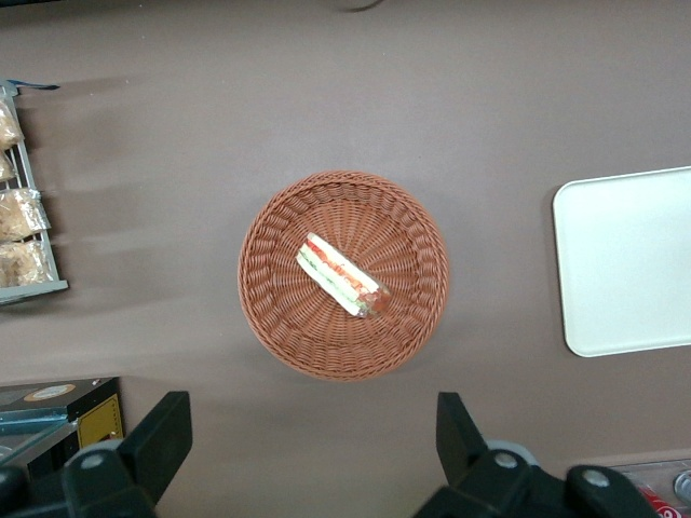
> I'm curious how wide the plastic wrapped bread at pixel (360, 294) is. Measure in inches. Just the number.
2.0
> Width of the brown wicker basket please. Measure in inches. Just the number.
11.4
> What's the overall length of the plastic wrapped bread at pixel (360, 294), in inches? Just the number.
6.0
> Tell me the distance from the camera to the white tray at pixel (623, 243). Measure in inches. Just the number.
24.5
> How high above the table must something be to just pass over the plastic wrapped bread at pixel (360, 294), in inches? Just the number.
4.9
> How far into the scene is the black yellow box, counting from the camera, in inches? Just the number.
21.0
